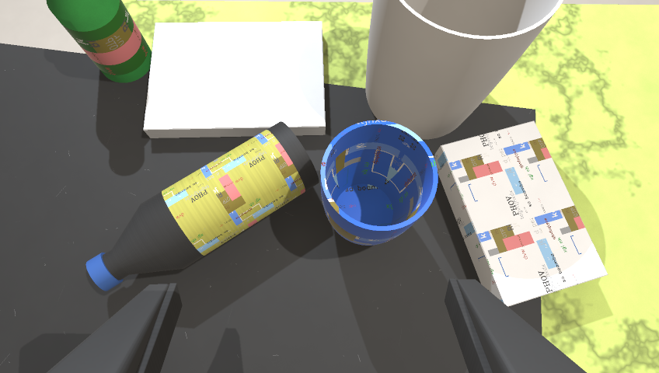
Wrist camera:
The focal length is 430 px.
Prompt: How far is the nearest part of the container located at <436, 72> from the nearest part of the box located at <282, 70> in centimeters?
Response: 4.3

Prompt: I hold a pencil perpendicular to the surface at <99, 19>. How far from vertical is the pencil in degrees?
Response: 90

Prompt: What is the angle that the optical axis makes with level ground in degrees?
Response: 72

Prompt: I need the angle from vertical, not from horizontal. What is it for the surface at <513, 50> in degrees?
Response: 1

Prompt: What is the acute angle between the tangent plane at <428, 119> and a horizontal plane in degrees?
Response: 86

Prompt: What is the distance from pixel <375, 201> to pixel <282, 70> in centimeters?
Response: 16.6

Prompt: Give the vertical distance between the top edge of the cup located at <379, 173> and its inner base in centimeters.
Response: 10.9

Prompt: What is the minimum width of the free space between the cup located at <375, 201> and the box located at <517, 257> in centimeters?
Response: 4.7

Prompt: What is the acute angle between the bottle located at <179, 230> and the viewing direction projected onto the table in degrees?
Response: 51

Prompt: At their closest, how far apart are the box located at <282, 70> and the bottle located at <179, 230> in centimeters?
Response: 0.7

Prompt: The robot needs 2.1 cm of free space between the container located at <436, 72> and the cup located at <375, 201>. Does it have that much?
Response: Yep

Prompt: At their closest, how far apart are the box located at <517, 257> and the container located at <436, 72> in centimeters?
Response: 1.7

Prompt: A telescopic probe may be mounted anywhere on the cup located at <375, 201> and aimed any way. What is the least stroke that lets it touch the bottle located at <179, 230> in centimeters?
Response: 1.0

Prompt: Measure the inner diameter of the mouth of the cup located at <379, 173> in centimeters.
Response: 7.8

